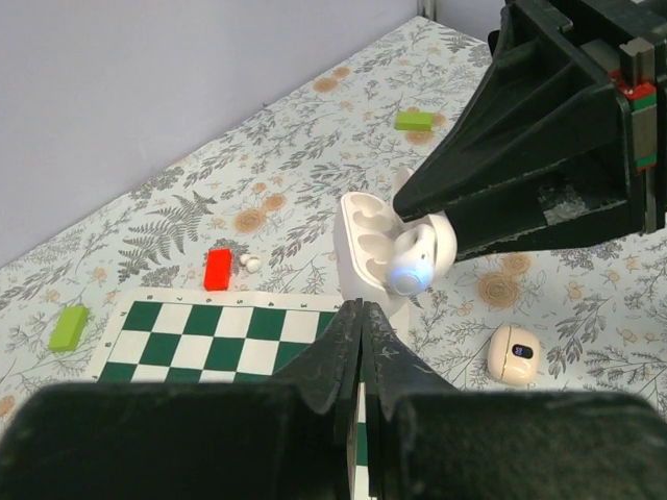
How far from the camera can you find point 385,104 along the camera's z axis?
67.9 centimetres

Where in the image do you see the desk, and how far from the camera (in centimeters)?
(653,313), 41.7 centimeters

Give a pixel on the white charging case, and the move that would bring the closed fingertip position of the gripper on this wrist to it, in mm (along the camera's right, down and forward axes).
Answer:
[366, 234], offset (4, -26, 25)

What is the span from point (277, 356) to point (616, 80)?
39.1 cm

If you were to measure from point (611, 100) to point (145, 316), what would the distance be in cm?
50.4

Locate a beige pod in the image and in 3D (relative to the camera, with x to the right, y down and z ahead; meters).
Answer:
[513, 352], at (0.164, 0.094, 0.396)

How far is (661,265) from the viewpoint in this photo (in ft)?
1.460

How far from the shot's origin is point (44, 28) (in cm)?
49.6

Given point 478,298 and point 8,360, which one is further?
point 8,360

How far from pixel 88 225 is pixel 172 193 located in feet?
0.387

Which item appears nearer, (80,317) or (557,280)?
(557,280)

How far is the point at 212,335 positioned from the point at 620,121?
438 mm

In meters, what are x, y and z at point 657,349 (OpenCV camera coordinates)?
(0.305, 0.094, 0.396)

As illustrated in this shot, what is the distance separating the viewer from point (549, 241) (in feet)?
0.549

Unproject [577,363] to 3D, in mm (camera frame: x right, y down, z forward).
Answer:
(230, 107, 402)

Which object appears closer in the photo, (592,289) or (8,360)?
(592,289)

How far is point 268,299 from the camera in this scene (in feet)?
1.656

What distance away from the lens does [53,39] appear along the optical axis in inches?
19.90

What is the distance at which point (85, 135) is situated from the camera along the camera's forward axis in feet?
1.912

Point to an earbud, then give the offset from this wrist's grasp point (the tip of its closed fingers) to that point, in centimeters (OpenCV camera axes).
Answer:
(414,260), offset (1.7, -1.7, -0.4)

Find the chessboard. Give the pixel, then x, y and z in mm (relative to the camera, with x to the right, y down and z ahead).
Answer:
[226,329], at (-114, 86, 491)

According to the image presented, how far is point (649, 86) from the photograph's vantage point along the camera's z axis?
0.130 m
